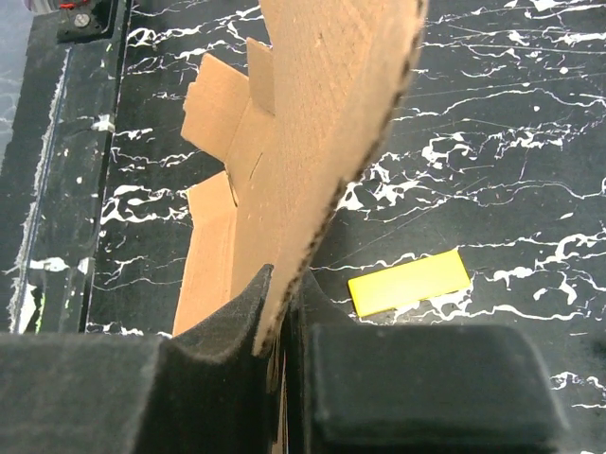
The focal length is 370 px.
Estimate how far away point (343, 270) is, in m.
0.308
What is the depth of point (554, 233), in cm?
29.2
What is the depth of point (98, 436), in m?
0.032
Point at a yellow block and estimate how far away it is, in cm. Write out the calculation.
Position in the image: (409, 282)
Opposite edges: (352, 300), (464, 268)
Apparent span = √((464 − 352)² + (300 − 268)²) = 116 px
Actual span ≈ 8.8 cm
Distance from the camera = focal length × actual span ÷ apparent span = 370 × 8.8 ÷ 116 = 28.1 cm
